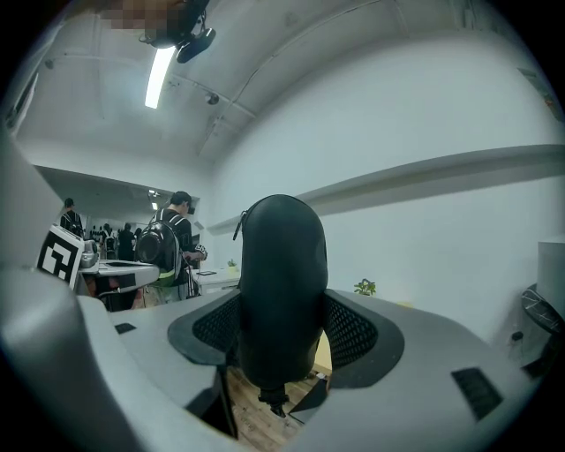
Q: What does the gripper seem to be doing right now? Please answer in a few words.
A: Holding a zippered case
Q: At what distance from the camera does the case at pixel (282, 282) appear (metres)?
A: Approx. 0.10 meters.
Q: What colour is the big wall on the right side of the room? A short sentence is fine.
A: The wall is white.
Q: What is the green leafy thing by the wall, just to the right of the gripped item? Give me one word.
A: Plant
